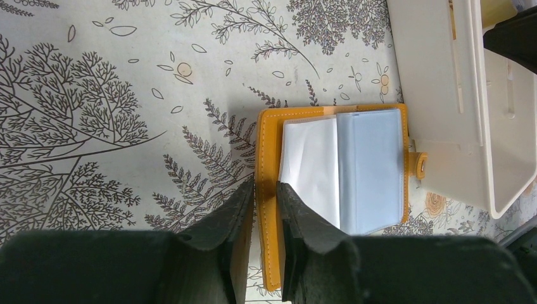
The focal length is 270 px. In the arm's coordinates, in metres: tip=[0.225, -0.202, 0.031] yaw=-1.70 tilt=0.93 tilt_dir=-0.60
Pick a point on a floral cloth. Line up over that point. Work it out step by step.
Floral cloth: at (140, 79)
Spot straight below the gripper: (261, 187)
Gap right in the picture ≈ -0.059 m
Gap up in the picture ≈ 0.057 m
Picture right, in the arm's axes = (cos(yaw), sin(yaw)) = (cos(-1.70), sin(-1.70)) = (-0.129, -0.992)
Picture up, in the arm's axes = (-sin(yaw), cos(yaw)) = (0.992, -0.129)
Move = gap right × picture right + gap up × picture up = -0.059 × (-0.129, -0.992) + 0.057 × (0.992, -0.129) = (0.064, 0.051) m
Target = tip + move = (0.225, -0.202) + (0.064, 0.051) = (0.289, -0.151) m
Length of the move = √(0.064² + 0.051²) = 0.082 m
Lined up already (within 0.02 m)? 0.082 ≥ 0.02, so no
